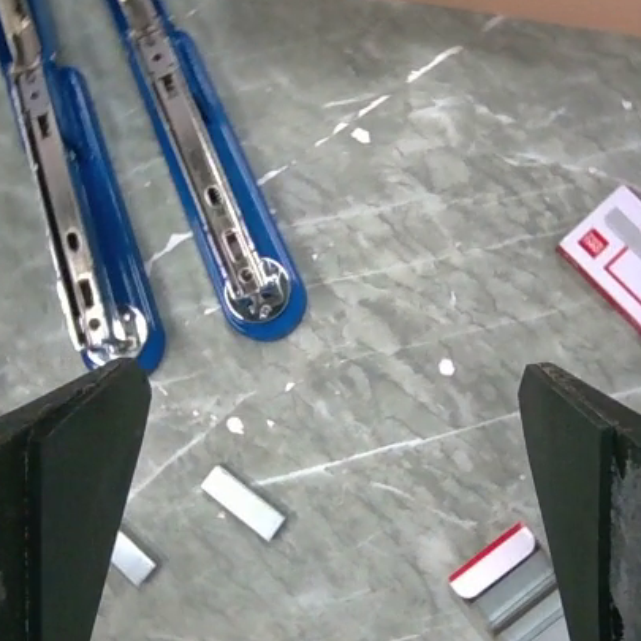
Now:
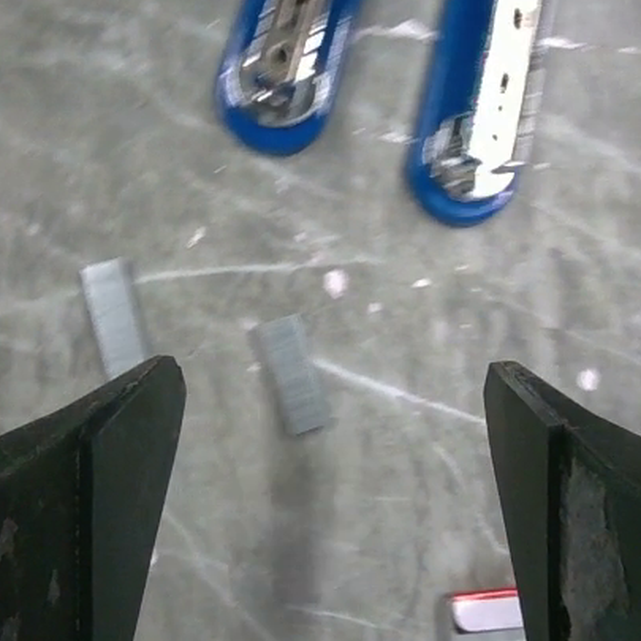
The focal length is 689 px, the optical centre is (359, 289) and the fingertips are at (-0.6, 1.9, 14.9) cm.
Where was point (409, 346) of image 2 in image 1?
[310, 431]
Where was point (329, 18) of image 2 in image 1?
[108, 266]
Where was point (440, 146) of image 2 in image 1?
[234, 296]
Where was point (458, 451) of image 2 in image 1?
[390, 477]
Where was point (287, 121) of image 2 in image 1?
[136, 350]
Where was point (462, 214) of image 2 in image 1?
[285, 323]
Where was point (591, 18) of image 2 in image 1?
[283, 142]
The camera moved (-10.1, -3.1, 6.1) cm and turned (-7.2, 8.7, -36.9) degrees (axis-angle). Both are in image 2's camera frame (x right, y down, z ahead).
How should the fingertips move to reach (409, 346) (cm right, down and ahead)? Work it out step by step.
Match in image 1: (310, 431)
Lens distortion: small
Corrected for the turn = (310, 431) rotated by (7.2, -8.7, 36.9) degrees = (161, 260)
Disparity in x = 161 − 409 = -248 px
Pixels from centre = 161 − 359 = -198 px
Depth = (focal length × move right − pixels from centre × move ahead) / disparity = (689 × (-10.1) − (-198) × 6.1) / (-248) = (-6958.9 − (-1207.8)) / (-248) = -5751.1 / (-248) = 23.2 cm
Right of the camera = (x − centre x) × depth / focal length = (409 − 359) × 23.2 / 689 = 1.7 cm
Down from the camera = (y − centre y) × depth / focal length = (346 − 289) × 23.2 / 689 = 1.9 cm
From the fingertips = (right, down, depth) − fingertips = (1.7, 1.9, 23.2) − (-0.6, 1.9, 14.9) = (2.3, 0.0, 8.3) cm
If I closed now, would that point be between the fingertips? no
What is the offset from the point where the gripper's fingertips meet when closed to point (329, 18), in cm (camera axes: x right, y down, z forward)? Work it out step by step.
Match in image 1: (108, 266)
Lens distortion: small
Corrected for the turn = (108, 266) rotated by (7.2, -8.7, 36.9) degrees = (81, -16)
Disparity in x = 81 − 329 = -248 px
Pixels from centre = 81 − 359 = -278 px
Depth = (focal length × move right − pixels from centre × move ahead) / disparity = (689 × (-10.1) − (-278) × 6.1) / (-248) = (-6958.9 − (-1695.8)) / (-248) = -5263.1 / (-248) = 21.2 cm
Right of the camera = (x − centre x) × depth / focal length = (329 − 359) × 21.2 / 689 = -0.9 cm
Down from the camera = (y − centre y) × depth / focal length = (18 − 289) × 21.2 / 689 = -8.3 cm
From the fingertips = (right, down, depth) − fingertips = (-0.9, -8.3, 21.2) − (-0.6, 1.9, 14.9) = (-0.3, -10.2, 6.3) cm
If I closed now, would that point be between the fingertips? no
